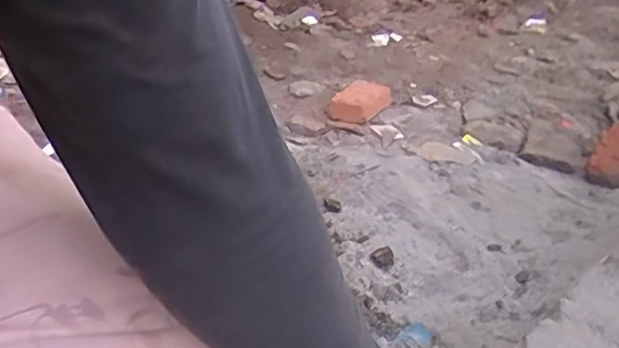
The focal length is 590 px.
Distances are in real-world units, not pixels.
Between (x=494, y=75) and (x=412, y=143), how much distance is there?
43.9 centimetres

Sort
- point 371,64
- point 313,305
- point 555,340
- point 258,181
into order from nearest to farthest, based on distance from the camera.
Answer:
1. point 258,181
2. point 313,305
3. point 555,340
4. point 371,64

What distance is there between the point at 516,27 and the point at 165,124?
1.633m

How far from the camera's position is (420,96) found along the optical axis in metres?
1.315

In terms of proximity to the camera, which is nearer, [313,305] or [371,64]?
[313,305]

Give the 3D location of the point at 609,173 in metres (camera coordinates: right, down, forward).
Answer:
(0.509, -0.001, 1.000)

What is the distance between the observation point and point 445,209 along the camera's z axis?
938 millimetres

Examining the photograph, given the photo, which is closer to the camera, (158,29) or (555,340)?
(158,29)

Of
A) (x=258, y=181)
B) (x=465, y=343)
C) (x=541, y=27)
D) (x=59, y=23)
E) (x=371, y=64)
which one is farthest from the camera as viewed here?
(x=541, y=27)

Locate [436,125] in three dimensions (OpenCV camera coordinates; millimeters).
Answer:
(257, -98, 1194)

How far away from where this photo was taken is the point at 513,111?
1250 mm

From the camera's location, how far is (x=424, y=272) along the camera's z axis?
81.1 centimetres

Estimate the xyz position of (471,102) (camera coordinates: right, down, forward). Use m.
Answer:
(0.356, -0.158, 1.296)

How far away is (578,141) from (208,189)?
106.9cm

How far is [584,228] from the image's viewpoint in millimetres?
904

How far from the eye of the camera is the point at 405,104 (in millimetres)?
1303

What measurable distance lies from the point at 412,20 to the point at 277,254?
4.945 feet

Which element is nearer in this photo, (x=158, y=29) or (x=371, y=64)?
(x=158, y=29)

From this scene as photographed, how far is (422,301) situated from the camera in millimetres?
767

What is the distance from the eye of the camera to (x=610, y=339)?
0.538 meters

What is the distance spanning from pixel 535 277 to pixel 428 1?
1235 mm

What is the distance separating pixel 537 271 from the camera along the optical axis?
80.7cm

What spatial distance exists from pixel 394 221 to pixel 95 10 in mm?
745
